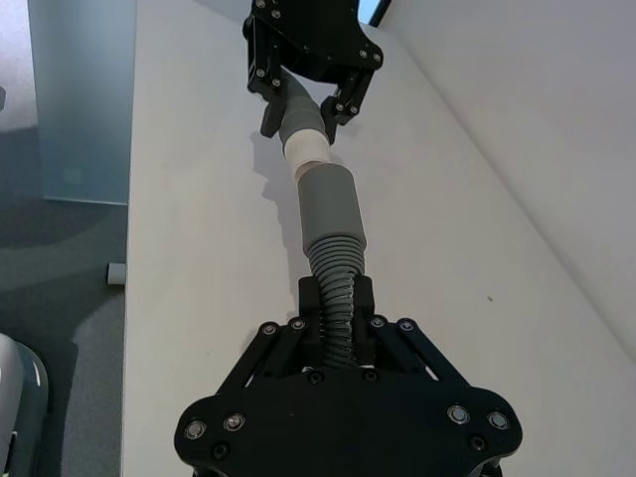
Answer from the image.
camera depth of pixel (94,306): 96 centimeters
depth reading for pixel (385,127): 57 centimeters
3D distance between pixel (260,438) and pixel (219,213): 25 centimeters
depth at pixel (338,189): 20 centimeters
